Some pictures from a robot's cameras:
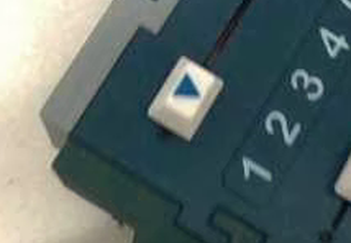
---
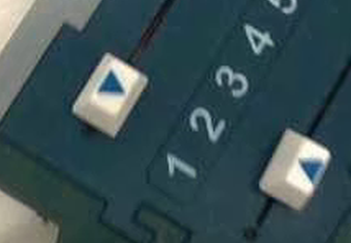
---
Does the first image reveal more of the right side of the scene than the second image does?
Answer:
No.
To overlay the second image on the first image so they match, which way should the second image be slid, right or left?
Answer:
Right.
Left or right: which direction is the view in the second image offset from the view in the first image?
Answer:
Right.
